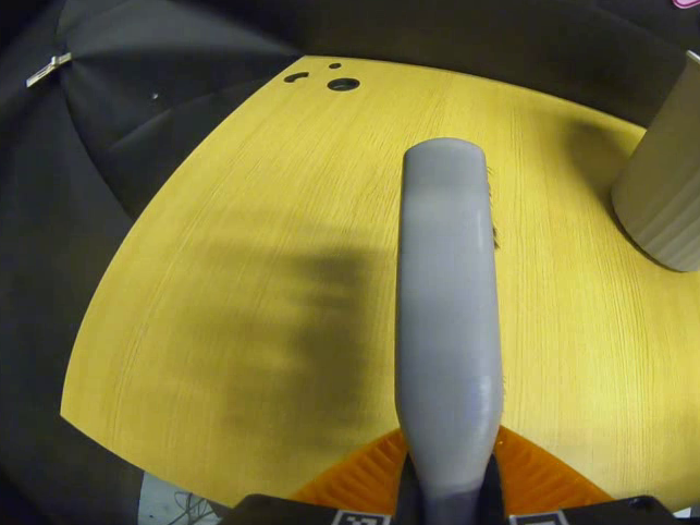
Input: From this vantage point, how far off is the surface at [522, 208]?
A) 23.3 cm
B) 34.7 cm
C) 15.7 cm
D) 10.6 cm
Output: B) 34.7 cm
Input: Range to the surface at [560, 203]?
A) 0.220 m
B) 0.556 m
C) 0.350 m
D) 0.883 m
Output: C) 0.350 m
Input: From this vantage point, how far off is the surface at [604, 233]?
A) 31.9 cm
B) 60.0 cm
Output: A) 31.9 cm
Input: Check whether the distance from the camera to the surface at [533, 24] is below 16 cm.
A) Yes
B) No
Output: B) No
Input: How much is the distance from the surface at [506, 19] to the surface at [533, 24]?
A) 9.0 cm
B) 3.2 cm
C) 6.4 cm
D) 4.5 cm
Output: D) 4.5 cm
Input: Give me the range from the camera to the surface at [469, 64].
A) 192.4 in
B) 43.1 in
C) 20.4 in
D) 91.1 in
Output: C) 20.4 in
